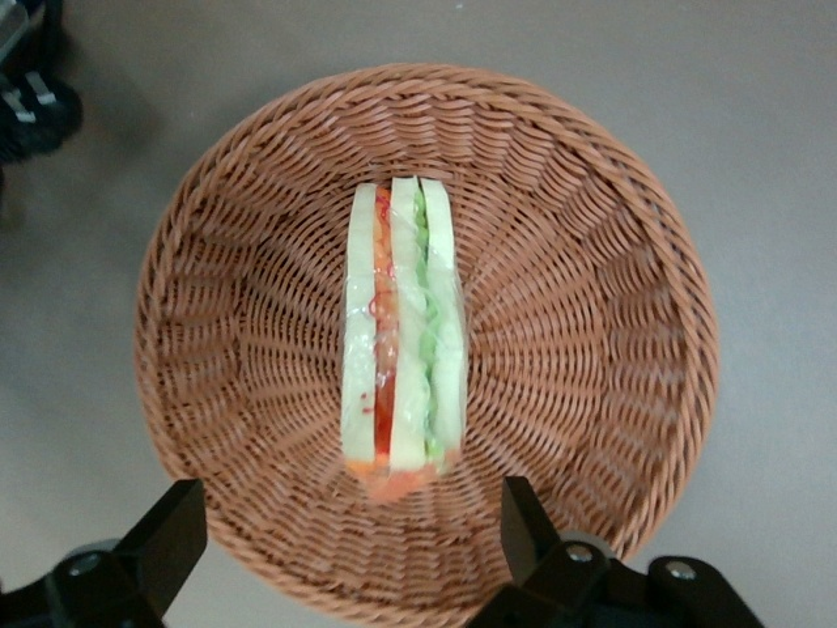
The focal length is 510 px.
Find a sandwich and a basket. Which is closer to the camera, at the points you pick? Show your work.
Sandwich: at (399, 340), depth ~ 20.6 cm
Basket: at (589, 329), depth ~ 28.3 cm
Comparison: 20.6 < 28.3
Answer: sandwich
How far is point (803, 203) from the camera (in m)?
0.270
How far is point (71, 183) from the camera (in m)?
0.309
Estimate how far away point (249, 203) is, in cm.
27.0
